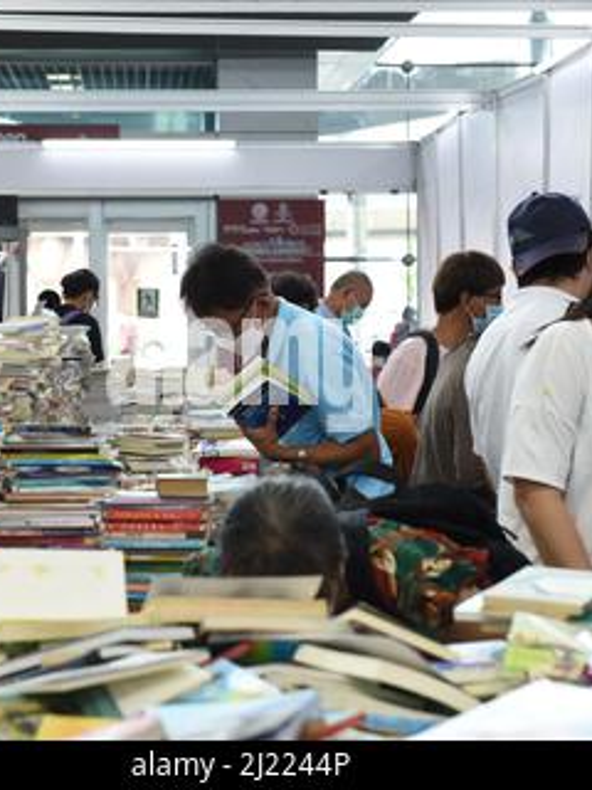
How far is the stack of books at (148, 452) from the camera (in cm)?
526.6
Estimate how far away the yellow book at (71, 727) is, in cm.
158.0
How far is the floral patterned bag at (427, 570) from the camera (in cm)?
261.9
